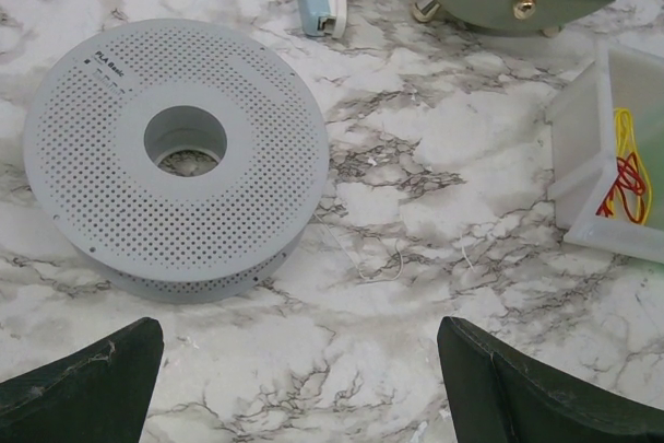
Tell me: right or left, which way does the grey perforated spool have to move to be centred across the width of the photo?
right
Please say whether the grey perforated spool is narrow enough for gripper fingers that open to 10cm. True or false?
false
